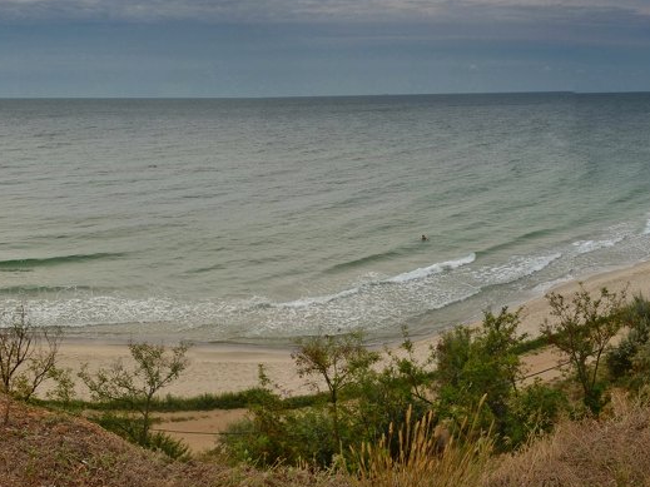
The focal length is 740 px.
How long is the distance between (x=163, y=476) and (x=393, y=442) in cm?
646

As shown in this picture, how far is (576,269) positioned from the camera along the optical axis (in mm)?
32767

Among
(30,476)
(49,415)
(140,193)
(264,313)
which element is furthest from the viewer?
(140,193)

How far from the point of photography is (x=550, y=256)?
34.8 metres

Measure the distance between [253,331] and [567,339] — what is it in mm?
9929

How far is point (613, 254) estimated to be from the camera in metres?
35.6

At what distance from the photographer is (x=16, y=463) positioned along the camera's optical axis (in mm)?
7270

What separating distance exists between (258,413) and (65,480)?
253 inches

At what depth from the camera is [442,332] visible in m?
24.1

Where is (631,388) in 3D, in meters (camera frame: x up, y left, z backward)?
(-2.50, -5.18, -14.38)

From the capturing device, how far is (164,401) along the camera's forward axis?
18.0 m

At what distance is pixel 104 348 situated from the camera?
21.7 metres

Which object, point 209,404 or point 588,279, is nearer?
point 209,404

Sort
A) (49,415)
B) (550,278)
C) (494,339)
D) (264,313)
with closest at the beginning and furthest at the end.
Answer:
(49,415) < (494,339) < (264,313) < (550,278)

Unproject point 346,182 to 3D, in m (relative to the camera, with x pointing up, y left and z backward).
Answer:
(4.59, -1.32, -56.01)

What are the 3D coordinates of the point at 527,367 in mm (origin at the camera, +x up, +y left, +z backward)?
(-3178, -5057, -20799)

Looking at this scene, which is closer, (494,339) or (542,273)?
(494,339)

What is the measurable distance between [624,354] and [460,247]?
58.8ft

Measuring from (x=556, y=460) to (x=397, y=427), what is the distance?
226 inches

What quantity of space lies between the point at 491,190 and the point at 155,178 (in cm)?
2459

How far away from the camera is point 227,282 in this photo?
28.6 meters

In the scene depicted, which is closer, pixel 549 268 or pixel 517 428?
pixel 517 428

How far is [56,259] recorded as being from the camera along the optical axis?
3033cm
